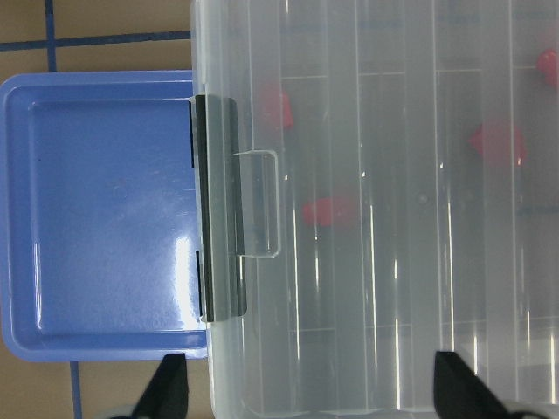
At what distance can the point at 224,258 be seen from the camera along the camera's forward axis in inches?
12.54

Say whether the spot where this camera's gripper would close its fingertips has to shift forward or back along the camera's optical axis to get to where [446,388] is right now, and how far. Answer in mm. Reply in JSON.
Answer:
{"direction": "back", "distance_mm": 26}

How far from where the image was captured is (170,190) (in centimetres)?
49.3

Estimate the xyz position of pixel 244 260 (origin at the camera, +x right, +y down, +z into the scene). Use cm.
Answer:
(-3.2, 4.2, 32.9)

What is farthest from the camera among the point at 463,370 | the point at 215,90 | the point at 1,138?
the point at 1,138

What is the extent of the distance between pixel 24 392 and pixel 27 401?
0.039 ft

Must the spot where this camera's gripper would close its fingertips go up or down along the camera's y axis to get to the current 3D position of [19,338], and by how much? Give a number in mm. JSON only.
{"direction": "down", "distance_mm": 95}

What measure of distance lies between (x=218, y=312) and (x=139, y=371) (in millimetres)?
252

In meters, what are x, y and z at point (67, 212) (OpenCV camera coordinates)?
(-0.263, 0.004, 0.493)

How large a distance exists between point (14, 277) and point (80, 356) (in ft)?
0.40

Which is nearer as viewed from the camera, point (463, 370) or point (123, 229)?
point (463, 370)

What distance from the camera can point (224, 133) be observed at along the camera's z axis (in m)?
0.32

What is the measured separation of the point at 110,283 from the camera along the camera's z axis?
495 millimetres

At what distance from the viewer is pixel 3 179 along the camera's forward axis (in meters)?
0.47

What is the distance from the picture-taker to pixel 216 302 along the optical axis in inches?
12.45

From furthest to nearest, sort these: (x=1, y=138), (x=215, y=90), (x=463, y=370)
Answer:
(x=1, y=138) → (x=215, y=90) → (x=463, y=370)

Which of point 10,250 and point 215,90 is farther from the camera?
point 10,250

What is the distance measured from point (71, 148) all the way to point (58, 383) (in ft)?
0.95

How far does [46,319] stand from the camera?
1.626ft

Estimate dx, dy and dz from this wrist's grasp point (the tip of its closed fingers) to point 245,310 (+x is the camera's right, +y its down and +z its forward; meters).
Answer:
(-0.042, 0.024, 0.169)

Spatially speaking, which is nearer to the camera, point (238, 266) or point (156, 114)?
point (238, 266)

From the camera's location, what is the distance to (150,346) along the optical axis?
0.48 meters

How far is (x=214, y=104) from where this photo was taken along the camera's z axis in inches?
12.30

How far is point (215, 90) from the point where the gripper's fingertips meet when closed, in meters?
0.23

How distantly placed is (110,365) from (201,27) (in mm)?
410

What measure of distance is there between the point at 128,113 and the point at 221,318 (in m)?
0.30

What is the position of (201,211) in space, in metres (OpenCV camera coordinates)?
(-0.064, 0.002, 0.314)
